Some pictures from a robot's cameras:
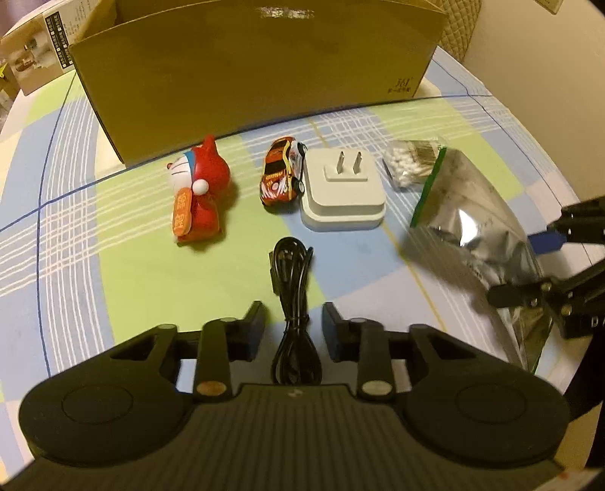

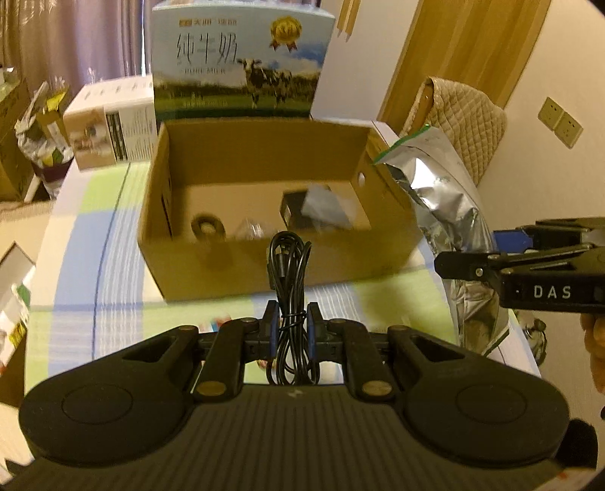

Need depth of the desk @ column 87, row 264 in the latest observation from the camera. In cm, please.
The camera is 33.2 centimetres from the desk @ column 87, row 264 in the latest observation.
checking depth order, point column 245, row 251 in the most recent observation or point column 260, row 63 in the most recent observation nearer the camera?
Going with point column 245, row 251 in the most recent observation.
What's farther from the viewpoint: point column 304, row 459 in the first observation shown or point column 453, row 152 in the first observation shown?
Point column 453, row 152 in the first observation shown is deeper.
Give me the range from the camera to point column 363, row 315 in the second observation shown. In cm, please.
37.3 centimetres or so.
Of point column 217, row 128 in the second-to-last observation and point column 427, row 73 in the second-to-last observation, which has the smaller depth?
Point column 217, row 128 in the second-to-last observation is the nearer one.
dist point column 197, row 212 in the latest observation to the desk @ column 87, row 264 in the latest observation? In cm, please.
Close to 19.3 centimetres.
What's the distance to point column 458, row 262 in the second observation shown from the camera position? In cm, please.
Looks like 16.2 centimetres.
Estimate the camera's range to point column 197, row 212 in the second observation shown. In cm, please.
Its depth is about 42.5 centimetres.
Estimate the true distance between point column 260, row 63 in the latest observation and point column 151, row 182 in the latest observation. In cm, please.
Around 25.4 centimetres, point to point.
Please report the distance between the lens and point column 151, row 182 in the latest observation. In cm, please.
Maybe 27.8 centimetres.
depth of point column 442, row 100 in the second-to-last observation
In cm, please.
Somewhere near 31.9 centimetres.
